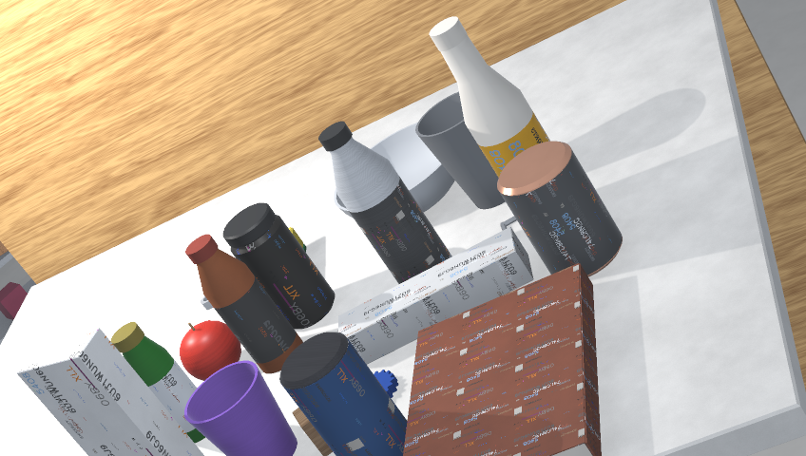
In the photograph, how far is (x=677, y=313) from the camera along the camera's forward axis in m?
1.192

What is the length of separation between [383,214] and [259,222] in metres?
0.142

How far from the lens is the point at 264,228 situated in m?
1.462

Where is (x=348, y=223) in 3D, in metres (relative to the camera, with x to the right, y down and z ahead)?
(-0.062, -0.005, 1.665)

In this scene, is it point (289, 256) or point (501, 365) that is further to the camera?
point (289, 256)

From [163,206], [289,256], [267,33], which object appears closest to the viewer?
[289,256]

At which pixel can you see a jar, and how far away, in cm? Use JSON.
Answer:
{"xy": [279, 265], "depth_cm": 147.5}

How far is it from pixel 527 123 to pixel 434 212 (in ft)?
0.831

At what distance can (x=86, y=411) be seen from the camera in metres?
1.324

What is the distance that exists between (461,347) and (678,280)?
196 mm

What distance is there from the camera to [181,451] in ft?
4.432

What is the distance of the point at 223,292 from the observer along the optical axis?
142.8 cm

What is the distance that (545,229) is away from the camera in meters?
1.281

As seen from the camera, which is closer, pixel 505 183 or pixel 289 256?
pixel 505 183

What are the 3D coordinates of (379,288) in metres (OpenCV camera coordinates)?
(-0.024, 0.062, 1.501)

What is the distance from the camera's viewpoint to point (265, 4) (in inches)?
71.85

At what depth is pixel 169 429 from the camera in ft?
4.415

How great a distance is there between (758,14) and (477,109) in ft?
6.468

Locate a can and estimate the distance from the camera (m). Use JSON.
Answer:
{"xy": [343, 398], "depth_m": 1.183}
